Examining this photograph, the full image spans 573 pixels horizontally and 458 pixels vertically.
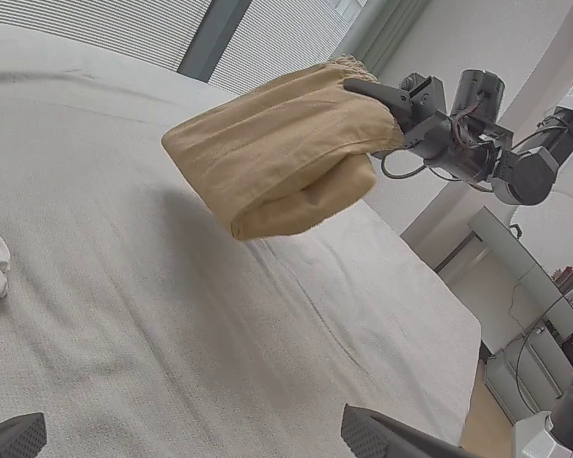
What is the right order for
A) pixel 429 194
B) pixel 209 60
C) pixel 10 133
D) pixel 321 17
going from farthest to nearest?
1. pixel 429 194
2. pixel 321 17
3. pixel 209 60
4. pixel 10 133

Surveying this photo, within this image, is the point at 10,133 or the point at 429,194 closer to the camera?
the point at 10,133

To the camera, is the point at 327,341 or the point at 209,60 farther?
the point at 209,60

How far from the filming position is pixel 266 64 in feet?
5.175

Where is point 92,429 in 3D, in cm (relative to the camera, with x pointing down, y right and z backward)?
(12.9, -11.5, -15.1)

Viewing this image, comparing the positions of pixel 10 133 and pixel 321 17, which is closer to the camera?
pixel 10 133

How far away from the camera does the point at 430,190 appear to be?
1941mm

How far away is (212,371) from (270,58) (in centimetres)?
164.7

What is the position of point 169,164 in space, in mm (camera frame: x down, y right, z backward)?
(-107, -183, -483)

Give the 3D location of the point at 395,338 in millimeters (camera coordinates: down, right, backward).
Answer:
(179, 191, -529)

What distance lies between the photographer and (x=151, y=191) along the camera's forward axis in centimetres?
39.6

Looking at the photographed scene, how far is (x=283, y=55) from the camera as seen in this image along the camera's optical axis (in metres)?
1.602

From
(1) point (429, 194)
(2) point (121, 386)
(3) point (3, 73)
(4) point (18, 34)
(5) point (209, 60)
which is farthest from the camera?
(1) point (429, 194)

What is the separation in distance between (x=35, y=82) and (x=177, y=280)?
0.469 m

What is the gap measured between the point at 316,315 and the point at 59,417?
1.106ft

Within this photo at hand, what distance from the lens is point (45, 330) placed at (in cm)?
17.6

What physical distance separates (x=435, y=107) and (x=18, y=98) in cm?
56.2

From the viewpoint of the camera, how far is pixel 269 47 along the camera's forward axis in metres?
1.510

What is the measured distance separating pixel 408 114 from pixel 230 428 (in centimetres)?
35.6

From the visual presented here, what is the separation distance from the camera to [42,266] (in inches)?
8.28

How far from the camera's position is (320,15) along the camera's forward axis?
1566mm

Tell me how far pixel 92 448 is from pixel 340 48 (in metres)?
1.999

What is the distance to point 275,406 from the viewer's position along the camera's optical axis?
0.886ft
